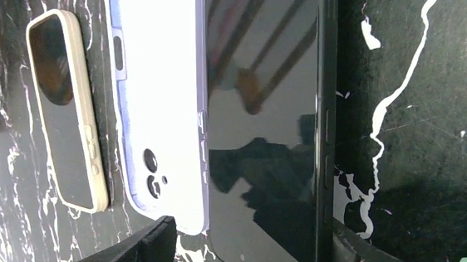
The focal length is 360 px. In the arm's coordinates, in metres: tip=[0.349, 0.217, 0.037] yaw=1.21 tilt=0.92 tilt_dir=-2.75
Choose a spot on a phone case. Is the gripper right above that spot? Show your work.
Phone case: pixel (69, 22)
Spot straight below the gripper: (258, 219)
Gap right in the picture ≈ -0.180 m
Gap up in the picture ≈ 0.100 m
Picture right, in the arm's axes = (cos(yaw), sin(yaw)) = (cos(1.21), sin(1.21)) = (0.353, 0.936)
Picture up, in the arm's axes = (-sin(yaw), cos(yaw)) = (-0.936, 0.353)
Move = gap right · picture right + gap up · picture up = -0.180 · (0.353, 0.936) + 0.100 · (-0.936, 0.353) = (-0.157, -0.133) m
New position = tip + move = (0.349, 0.217) + (-0.157, -0.133) = (0.192, 0.084) m
Distance to move = √((-0.157)² + (-0.133)²) = 0.206 m
Lined up (within 0.02 m)? 0.206 ≥ 0.02, so no
